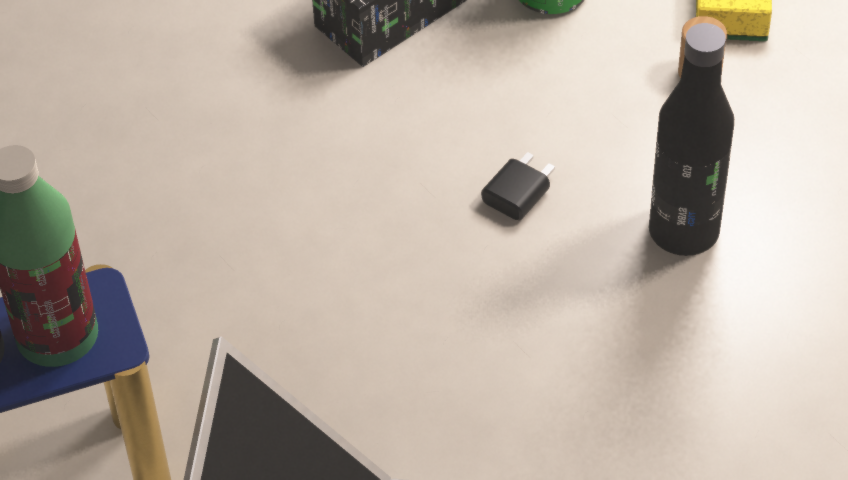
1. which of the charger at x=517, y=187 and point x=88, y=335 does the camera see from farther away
the charger at x=517, y=187
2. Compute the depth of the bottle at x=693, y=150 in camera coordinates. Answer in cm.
about 172 cm
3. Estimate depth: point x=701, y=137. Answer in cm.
about 171 cm
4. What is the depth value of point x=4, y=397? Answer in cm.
about 153 cm
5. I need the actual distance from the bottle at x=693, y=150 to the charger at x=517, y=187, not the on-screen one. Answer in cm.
about 19 cm
